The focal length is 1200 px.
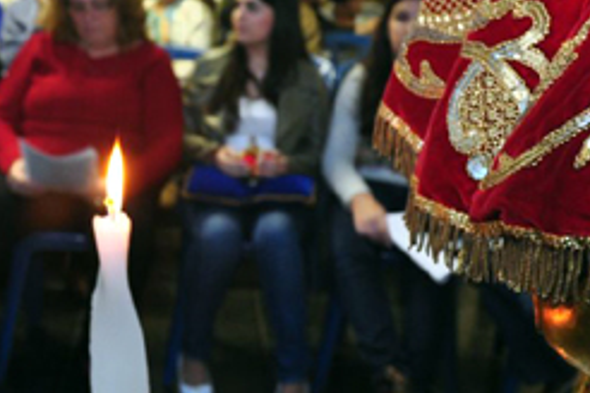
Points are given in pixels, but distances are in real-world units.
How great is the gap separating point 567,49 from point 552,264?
14 centimetres

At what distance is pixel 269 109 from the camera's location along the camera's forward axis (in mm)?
3432

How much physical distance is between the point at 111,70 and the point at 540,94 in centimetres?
269

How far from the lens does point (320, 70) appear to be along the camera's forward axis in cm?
372

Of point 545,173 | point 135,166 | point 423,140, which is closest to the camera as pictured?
point 545,173

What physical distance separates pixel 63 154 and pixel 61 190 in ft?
0.48

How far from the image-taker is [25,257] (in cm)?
337

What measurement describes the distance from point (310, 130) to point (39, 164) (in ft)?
2.55

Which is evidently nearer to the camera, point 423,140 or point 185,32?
point 423,140

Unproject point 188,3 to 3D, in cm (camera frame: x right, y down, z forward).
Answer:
(-53, -95, 585)

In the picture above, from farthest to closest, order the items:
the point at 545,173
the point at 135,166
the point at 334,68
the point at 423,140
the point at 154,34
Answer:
the point at 154,34 → the point at 334,68 → the point at 135,166 → the point at 423,140 → the point at 545,173

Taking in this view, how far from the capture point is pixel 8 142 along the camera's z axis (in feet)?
10.9

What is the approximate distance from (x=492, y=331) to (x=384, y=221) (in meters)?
1.20

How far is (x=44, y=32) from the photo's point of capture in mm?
3444

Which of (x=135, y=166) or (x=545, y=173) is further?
(x=135, y=166)

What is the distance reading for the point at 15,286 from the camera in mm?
3369

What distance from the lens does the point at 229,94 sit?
3.42m

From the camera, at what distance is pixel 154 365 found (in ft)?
12.1

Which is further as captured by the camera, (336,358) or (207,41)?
(207,41)

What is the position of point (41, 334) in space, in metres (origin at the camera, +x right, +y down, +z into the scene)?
(-0.79, 0.43, 3.77)

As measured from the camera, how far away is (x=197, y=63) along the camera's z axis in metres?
3.60

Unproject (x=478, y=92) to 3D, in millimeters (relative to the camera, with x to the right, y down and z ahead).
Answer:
(133, -76, 869)

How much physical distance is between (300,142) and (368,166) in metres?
0.20
